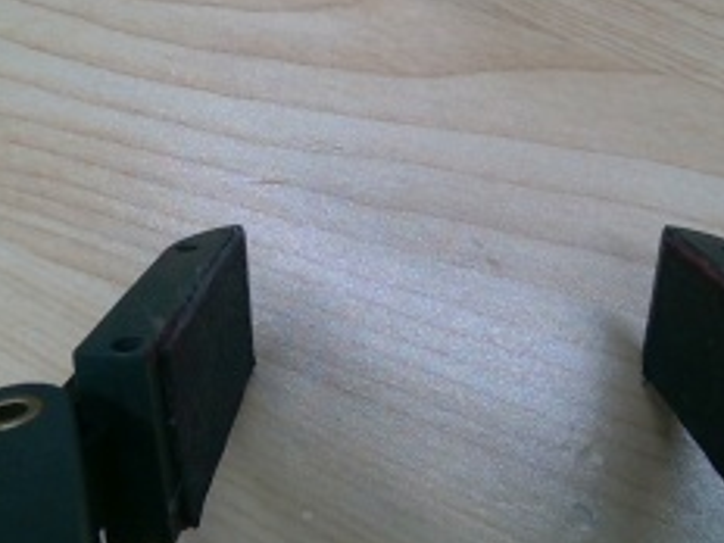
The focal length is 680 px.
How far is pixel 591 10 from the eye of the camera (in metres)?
0.142

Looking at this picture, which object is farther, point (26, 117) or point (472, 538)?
point (26, 117)

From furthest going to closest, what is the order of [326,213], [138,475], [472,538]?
[326,213], [472,538], [138,475]

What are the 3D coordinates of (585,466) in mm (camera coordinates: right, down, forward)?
(33, 29, 100)

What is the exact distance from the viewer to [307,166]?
12.7 cm

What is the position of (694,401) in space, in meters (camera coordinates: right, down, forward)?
(0.041, 0.016, 0.082)

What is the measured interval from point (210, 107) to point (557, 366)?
0.082 m

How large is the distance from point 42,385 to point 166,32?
0.323 feet

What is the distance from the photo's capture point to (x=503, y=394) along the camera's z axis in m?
0.106

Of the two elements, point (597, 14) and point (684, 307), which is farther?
point (597, 14)

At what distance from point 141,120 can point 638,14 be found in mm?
106

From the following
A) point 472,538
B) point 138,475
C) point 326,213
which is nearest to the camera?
point 138,475

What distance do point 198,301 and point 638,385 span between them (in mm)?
70

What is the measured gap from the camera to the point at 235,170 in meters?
0.128

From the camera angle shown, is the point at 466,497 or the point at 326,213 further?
the point at 326,213

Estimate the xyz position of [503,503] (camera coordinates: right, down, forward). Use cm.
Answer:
(2.1, 3.4, 9.8)

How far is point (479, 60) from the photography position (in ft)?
0.449

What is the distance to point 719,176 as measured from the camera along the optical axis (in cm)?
12.3

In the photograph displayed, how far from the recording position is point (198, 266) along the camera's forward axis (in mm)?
82

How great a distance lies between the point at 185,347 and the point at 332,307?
4.5cm

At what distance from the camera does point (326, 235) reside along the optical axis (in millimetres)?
120

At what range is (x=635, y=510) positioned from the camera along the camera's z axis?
97 mm
